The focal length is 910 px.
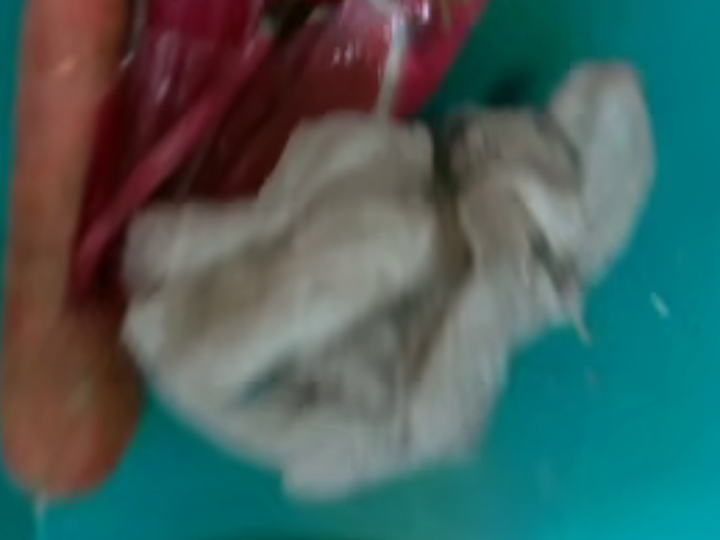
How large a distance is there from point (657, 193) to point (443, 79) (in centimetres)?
4.3

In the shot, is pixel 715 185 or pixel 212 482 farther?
pixel 212 482

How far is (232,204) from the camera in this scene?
134mm

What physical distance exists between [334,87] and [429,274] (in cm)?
3.1

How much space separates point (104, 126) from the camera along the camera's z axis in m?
0.157

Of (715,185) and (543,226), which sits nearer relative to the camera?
(543,226)

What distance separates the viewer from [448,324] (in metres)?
0.126

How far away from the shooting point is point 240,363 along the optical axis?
13.5 centimetres

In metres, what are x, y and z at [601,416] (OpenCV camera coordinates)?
(0.048, 0.029, 0.178)

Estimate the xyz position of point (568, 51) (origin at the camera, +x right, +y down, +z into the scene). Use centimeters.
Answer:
(3.6, -3.7, 15.8)

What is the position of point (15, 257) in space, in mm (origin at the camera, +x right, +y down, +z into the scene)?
(-61, -2, 160)

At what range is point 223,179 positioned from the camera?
0.480 ft

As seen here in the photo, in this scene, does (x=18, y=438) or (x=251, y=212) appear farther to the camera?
(x=18, y=438)

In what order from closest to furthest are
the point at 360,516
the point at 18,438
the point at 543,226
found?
the point at 543,226, the point at 18,438, the point at 360,516

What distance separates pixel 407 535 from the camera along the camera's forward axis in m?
0.192

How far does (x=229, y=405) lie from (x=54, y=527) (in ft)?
0.283

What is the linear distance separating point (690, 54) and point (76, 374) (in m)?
0.121

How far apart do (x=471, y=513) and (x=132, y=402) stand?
2.91 inches

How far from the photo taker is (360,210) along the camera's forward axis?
0.127 metres

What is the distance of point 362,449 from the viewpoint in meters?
0.147

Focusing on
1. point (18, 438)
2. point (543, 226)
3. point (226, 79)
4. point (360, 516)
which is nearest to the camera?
point (543, 226)

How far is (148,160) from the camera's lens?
0.503ft

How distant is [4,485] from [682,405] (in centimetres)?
14.5
